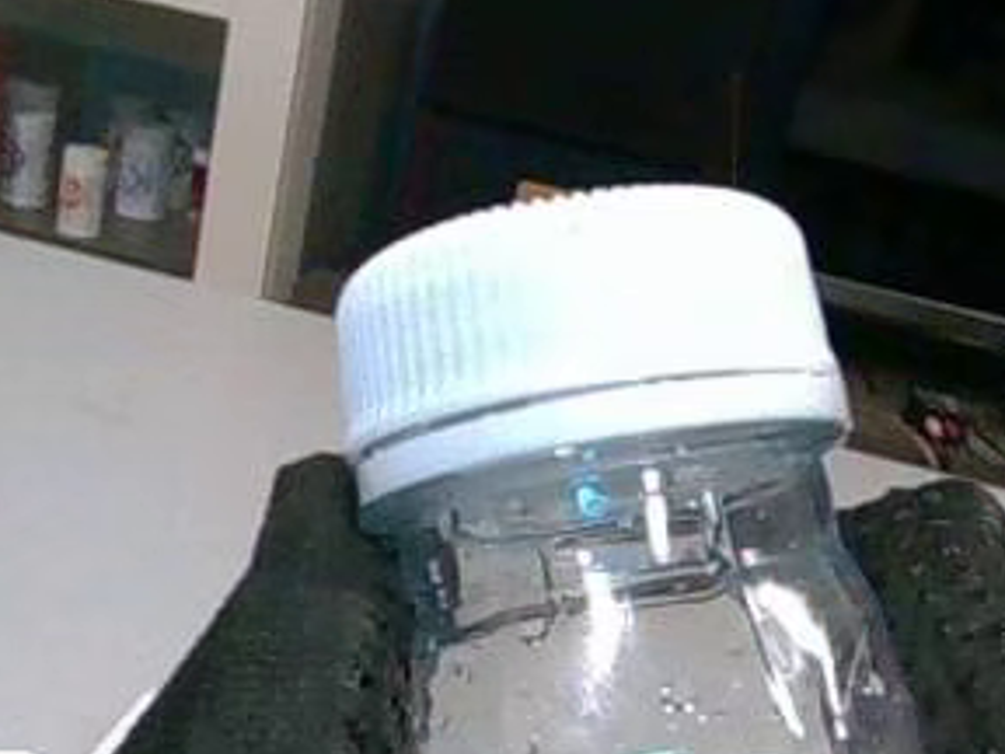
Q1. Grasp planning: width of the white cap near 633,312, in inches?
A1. 0.6in

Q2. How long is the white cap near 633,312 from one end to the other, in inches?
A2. 1.2in

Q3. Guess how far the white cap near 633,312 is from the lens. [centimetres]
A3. 8.1cm

